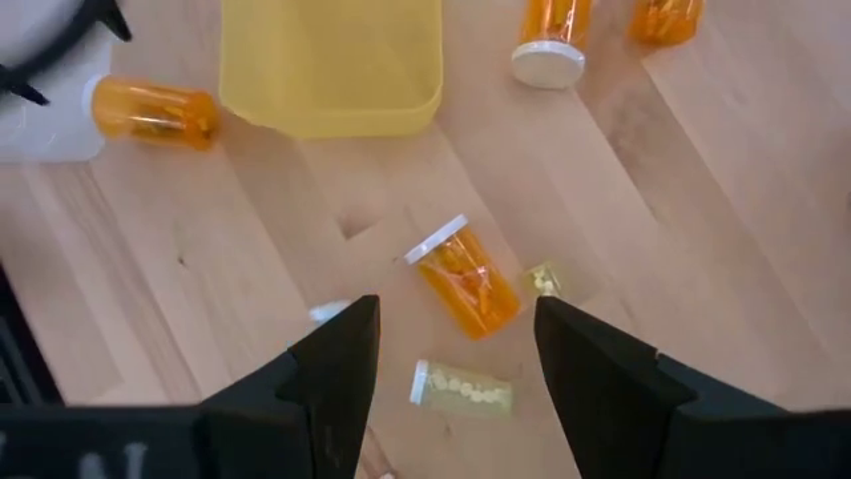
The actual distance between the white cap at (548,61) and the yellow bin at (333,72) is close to 14.8cm.
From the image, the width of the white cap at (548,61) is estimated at 4.5cm.
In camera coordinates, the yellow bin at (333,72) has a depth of 30.4cm.
